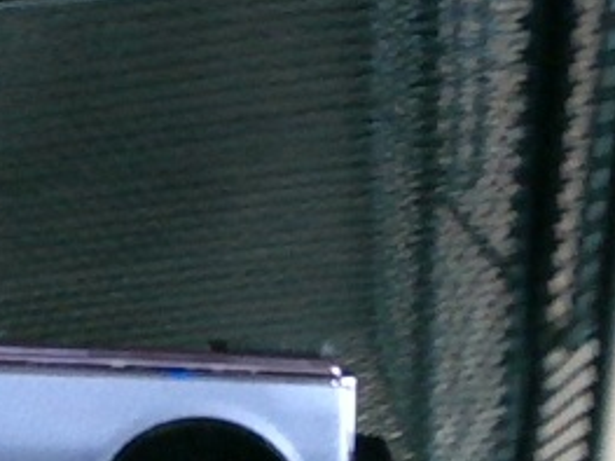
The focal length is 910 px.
From the look of it, pixel <71, 146> is 28.5 cm from the camera.
The straight-line distance between pixel <592, 24> and pixel <447, 24> is 6.3 cm.
The distance from the camera to pixel <29, 24> comes out to 26.1 cm.
The distance from the camera to pixel <394, 384> comes out to 32.1 cm.
Comparing how far pixel <447, 24> and pixel <143, 317> are from the camera, the farther is pixel <143, 317>.
The estimated distance from pixel <71, 146> to pixel <517, 209> is 15.6 cm.
Of pixel <592, 24> and pixel <517, 209>, the more distant from the viewpoint is pixel <517, 209>.
The actual distance between pixel <143, 317> and pixel <29, 24> is close to 11.6 cm.
